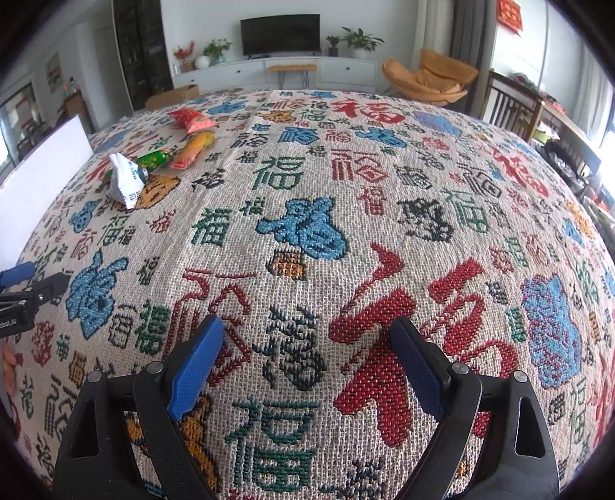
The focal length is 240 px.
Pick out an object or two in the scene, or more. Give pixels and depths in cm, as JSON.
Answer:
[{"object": "red packet", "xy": [190, 119], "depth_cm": 26.0}]

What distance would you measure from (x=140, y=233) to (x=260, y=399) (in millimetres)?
156

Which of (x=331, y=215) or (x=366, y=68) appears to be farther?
(x=366, y=68)

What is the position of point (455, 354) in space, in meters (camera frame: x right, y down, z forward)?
(0.083, 0.054, 0.102)

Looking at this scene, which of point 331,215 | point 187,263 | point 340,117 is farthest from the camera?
point 340,117

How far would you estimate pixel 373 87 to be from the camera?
202.1cm

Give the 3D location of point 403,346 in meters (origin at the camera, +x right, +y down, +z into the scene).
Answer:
(0.044, 0.041, 0.094)

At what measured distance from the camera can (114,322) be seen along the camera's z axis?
11.3cm

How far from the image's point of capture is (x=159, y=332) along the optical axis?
111 millimetres

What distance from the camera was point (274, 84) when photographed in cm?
208.4

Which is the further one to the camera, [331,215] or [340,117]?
[340,117]

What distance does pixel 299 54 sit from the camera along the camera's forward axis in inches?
75.77

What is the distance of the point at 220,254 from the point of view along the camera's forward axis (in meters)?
0.146

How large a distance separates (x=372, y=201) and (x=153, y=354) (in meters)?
0.179

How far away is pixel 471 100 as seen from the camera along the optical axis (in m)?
1.498

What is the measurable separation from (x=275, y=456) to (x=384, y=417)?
0.052 metres

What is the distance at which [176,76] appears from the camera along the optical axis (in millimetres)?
1955

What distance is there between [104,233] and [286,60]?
8.698ft
